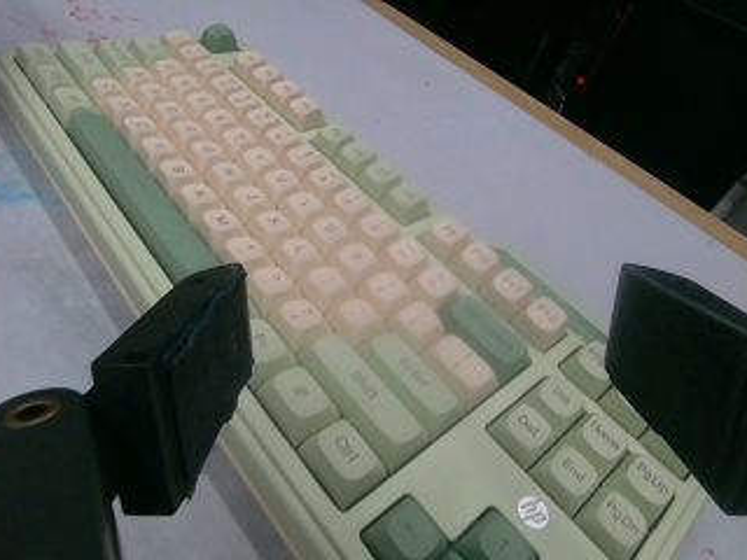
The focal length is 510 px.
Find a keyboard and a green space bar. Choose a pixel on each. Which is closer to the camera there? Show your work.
Keyboard: at (435, 437), depth ≈ 16.7 cm
Green space bar: at (185, 257), depth ≈ 18.7 cm
Compare the depths: 16.7 < 18.7
Answer: keyboard
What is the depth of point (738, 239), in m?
0.441
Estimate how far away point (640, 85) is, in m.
1.668
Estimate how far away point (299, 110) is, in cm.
27.4
